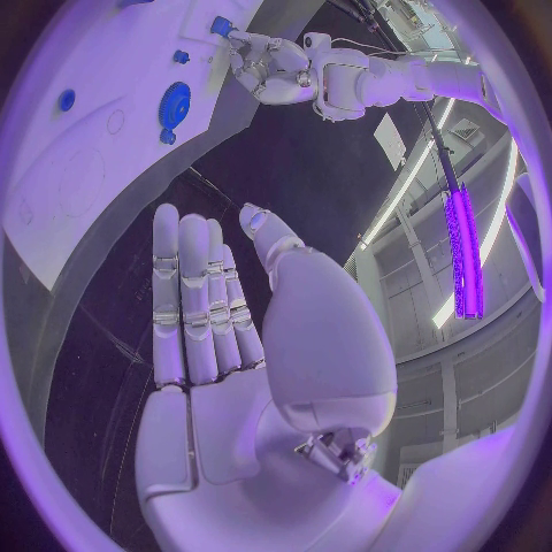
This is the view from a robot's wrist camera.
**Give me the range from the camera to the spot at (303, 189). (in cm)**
91.6 cm.

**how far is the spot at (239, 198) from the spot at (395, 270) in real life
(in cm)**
275.2 cm.

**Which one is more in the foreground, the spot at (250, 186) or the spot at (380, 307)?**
The spot at (250, 186).

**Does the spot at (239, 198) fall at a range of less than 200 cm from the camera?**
Yep.

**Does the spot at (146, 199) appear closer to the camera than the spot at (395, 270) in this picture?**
Yep.

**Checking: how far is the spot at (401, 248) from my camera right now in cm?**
219.1 cm.

